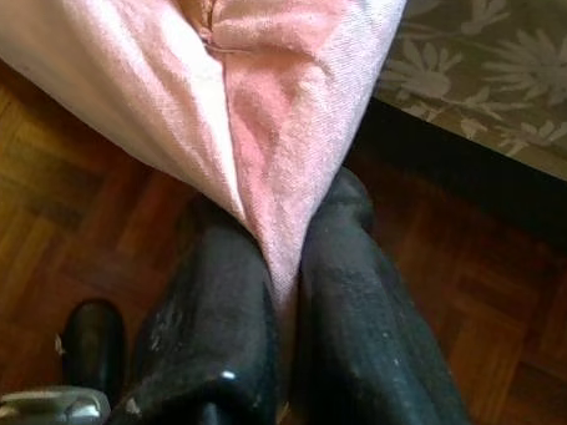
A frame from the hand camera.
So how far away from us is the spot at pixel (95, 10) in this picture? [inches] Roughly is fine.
From the viewpoint of this photo, the spot at pixel (95, 10) is 4 in away.

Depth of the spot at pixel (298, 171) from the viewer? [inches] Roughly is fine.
The spot at pixel (298, 171) is at a depth of 3 in.

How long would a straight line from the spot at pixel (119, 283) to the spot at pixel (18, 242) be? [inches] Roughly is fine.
The real-world distance between the spot at pixel (119, 283) and the spot at pixel (18, 242) is approximately 6 in.

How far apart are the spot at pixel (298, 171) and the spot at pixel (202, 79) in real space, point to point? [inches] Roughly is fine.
The straight-line distance between the spot at pixel (298, 171) and the spot at pixel (202, 79) is 1 in.

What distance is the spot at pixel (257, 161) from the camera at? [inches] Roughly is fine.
The distance from the camera to the spot at pixel (257, 161) comes out to 3 in.

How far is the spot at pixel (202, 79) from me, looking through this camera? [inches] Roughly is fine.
Measured from the camera, the spot at pixel (202, 79) is 3 in away.

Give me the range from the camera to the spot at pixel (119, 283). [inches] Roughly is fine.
The scene depth at the spot at pixel (119, 283) is 26 in.

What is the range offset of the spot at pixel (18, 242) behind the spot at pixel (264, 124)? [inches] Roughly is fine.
How much farther the spot at pixel (18, 242) is than the spot at pixel (264, 124) from the camera: 21 in.

